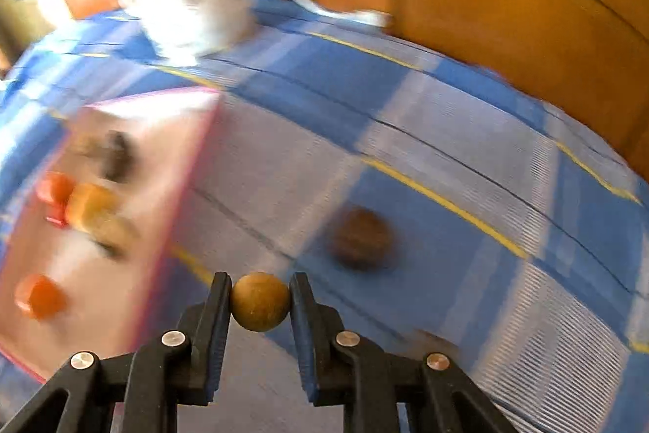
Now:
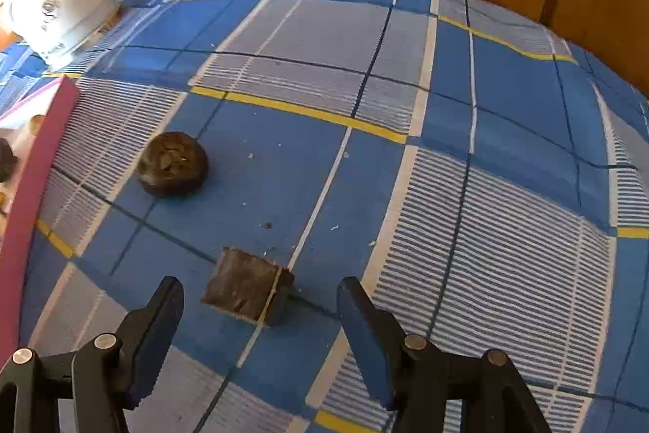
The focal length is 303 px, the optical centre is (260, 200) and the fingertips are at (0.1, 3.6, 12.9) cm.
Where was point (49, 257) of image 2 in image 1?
[190, 289]
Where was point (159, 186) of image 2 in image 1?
[343, 253]
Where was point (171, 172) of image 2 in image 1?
[357, 245]
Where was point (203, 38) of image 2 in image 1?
[361, 97]
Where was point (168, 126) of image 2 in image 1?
[336, 188]
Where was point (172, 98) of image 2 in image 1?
[338, 157]
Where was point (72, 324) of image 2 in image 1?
[227, 368]
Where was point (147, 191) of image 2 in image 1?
[326, 254]
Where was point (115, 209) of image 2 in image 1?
[287, 262]
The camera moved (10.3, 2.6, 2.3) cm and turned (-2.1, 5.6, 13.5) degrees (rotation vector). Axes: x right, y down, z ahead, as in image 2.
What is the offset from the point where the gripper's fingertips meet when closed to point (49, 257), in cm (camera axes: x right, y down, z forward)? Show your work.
Same point in image 1: (190, 289)
Lens distortion: too large to triangulate
Estimated depth ~ 18.3 cm
Right of the camera ~ -15.7 cm
Down from the camera ~ 4.2 cm
Offset = (right, down, depth) - fingertips = (-15.7, 4.2, 18.3) - (0.1, 3.6, 12.9) = (-15.8, 0.6, 5.4) cm
Between the fingers? no
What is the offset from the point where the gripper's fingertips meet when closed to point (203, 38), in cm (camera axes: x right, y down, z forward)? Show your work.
Same point in image 1: (361, 97)
Lens distortion: too large to triangulate
Estimated depth ~ 25.9 cm
Right of the camera ~ -5.5 cm
Down from the camera ~ -15.6 cm
Offset = (right, down, depth) - fingertips = (-5.5, -15.6, 25.9) - (0.1, 3.6, 12.9) = (-5.6, -19.2, 13.0) cm
Between the fingers? no
